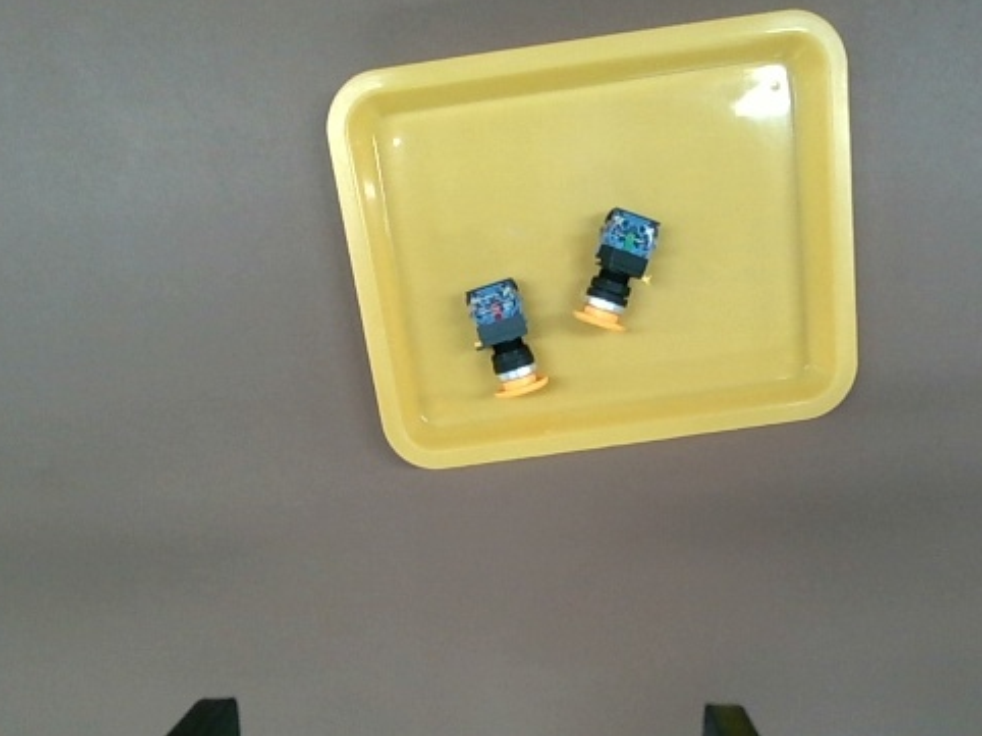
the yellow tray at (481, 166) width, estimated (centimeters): 33.2
